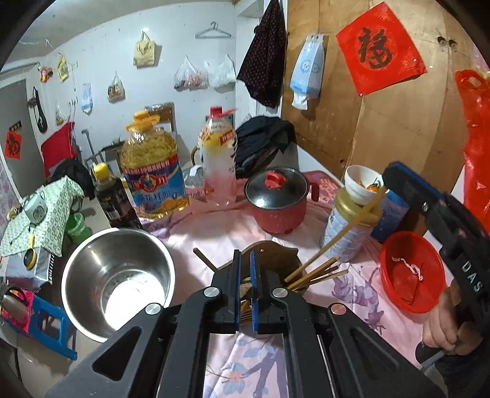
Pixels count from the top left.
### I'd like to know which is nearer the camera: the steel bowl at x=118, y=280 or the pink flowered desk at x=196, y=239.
The steel bowl.

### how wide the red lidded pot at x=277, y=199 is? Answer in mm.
160 mm.

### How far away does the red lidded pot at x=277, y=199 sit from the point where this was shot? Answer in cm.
44.9 cm.

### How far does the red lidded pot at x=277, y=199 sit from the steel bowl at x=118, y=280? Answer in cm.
46.1 cm.

